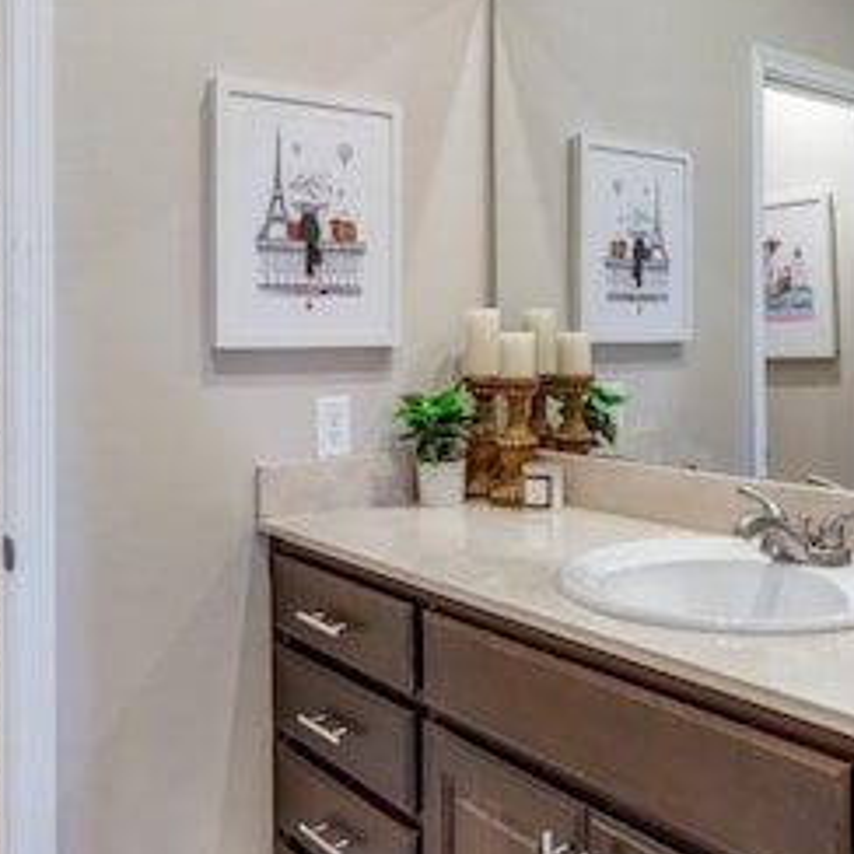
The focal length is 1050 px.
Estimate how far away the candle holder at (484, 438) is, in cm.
214.8
